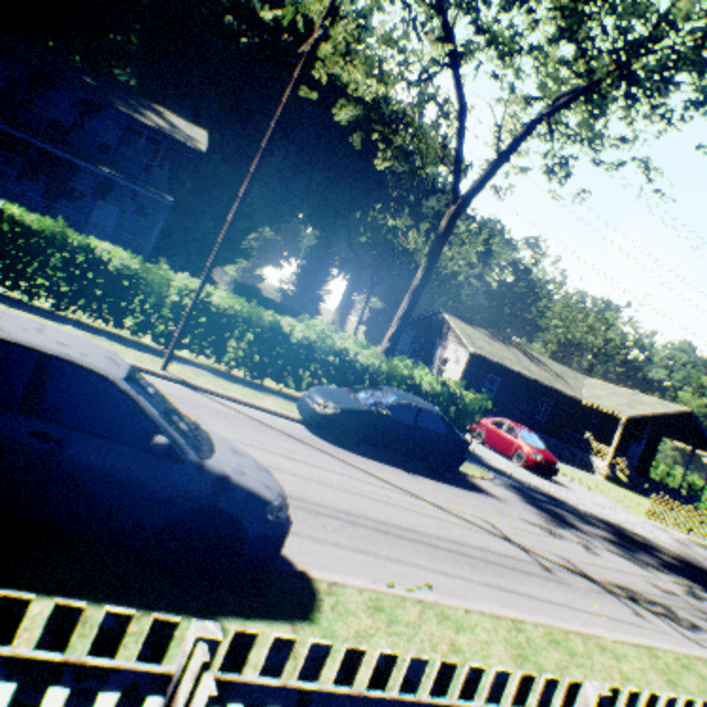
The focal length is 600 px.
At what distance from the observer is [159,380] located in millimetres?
14394

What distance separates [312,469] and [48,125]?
2942 cm

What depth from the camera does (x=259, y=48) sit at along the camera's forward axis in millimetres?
49799

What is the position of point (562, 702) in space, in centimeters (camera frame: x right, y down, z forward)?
(128, 210, 377)

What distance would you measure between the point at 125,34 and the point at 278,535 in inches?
2343

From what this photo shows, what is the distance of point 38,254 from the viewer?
54.8 feet

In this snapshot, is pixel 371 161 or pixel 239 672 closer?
pixel 239 672

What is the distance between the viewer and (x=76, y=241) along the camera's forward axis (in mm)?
17050

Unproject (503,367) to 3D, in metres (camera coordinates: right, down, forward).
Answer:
(10.46, 0.91, 41.11)

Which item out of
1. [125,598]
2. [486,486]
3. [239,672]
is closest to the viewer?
[239,672]

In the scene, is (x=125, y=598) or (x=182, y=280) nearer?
(x=125, y=598)

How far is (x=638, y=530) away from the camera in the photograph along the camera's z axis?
71.4 ft

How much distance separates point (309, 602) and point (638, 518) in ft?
76.3

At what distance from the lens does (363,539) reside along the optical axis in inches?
360

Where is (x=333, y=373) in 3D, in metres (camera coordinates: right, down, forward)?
(-0.56, 0.58, 20.01)

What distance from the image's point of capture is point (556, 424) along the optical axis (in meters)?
43.6

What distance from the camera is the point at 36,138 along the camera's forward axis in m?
28.3

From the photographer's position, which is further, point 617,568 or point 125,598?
point 617,568

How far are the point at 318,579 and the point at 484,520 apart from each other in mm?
7405

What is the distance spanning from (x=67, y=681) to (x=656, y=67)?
24.8 m

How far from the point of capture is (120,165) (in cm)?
3420

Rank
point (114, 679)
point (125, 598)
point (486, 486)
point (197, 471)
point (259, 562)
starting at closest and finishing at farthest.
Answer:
point (114, 679)
point (125, 598)
point (197, 471)
point (259, 562)
point (486, 486)

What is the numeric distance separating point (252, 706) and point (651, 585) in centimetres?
1348
